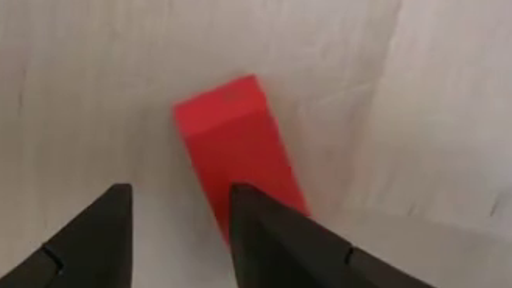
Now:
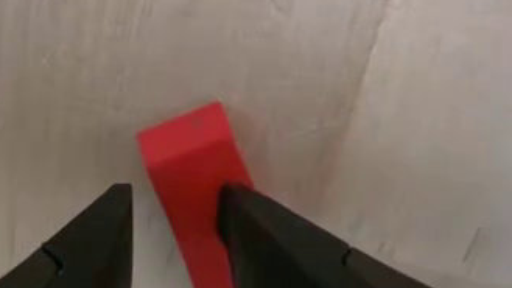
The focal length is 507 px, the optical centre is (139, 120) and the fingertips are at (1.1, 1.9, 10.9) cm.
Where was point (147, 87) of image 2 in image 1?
[180, 60]
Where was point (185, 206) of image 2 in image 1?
[221, 178]
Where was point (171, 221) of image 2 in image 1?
[207, 194]
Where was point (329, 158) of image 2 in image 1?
[357, 123]
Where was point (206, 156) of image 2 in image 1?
[240, 128]
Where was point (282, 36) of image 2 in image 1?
[311, 4]
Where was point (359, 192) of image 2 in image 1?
[388, 157]
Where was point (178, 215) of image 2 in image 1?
[213, 188]
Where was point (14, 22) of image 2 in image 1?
[43, 1]
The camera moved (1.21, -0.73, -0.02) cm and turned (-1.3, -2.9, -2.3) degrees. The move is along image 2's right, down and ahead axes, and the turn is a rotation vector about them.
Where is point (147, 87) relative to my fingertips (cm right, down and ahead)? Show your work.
Same point in image 1: (180, 60)
Lens distortion: small
Without the rotation = (180, 60) rotated by (1.3, 2.9, 2.3) degrees = (209, 50)
Disparity in x = 209 − 147 = 62 px
Pixels from centre = 209 − 139 = 70 px
Depth = (focal length × move right − pixels from centre × move ahead) / disparity = (507 × 1.21 − 70 × (-0.02)) / 62 = (613.47 − (-1.4)) / 62 = 614.87 / 62 = 9.9 cm
Right of the camera = (x − centre x) × depth / focal length = (147 − 139) × 9.9 / 507 = 0.2 cm
Down from the camera = (y − centre y) × depth / focal length = (87 − 120) × 9.9 / 507 = -0.6 cm
Offset = (right, down, depth) − fingertips = (0.2, -0.6, 9.9) − (1.1, 1.9, 10.9) = (-0.9, -2.5, -1.0) cm
Between the fingers? no
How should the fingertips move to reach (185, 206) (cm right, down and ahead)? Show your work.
Same point in image 1: (221, 178)
Lens distortion: small
Without the rotation = (221, 178) rotated by (1.3, 2.9, 2.3) degrees = (245, 171)
Disparity in x = 245 − 185 = 60 px
Pixels from centre = 245 − 139 = 106 px
Depth = (focal length × move right − pixels from centre × move ahead) / disparity = (507 × 1.21 − 106 × (-0.02)) / 60 = (613.47 − (-2.12)) / 60 = 615.59 / 60 = 10.3 cm
Right of the camera = (x − centre x) × depth / focal length = (185 − 139) × 10.3 / 507 = 0.9 cm
Down from the camera = (y − centre y) × depth / focal length = (206 − 120) × 10.3 / 507 = 1.7 cm
Offset = (right, down, depth) − fingertips = (0.9, 1.7, 10.3) − (1.1, 1.9, 10.9) = (-0.2, -0.2, -0.6) cm
Between the fingers? yes
